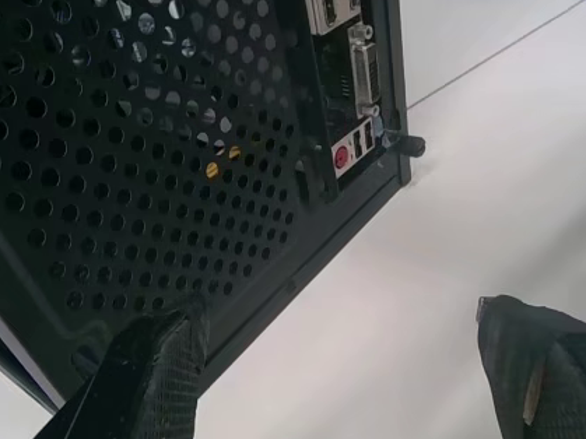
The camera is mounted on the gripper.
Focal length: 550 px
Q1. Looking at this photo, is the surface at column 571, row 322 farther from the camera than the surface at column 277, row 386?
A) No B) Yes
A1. A) No

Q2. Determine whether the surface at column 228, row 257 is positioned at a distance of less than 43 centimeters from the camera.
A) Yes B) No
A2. A) Yes

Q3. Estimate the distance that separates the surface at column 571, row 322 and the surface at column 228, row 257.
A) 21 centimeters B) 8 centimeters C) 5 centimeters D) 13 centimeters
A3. D) 13 centimeters

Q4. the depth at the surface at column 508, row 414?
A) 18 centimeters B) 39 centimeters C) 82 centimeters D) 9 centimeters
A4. D) 9 centimeters

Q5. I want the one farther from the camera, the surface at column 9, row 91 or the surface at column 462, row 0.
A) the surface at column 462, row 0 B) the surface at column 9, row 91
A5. A) the surface at column 462, row 0

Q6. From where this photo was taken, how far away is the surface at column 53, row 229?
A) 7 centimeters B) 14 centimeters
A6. B) 14 centimeters

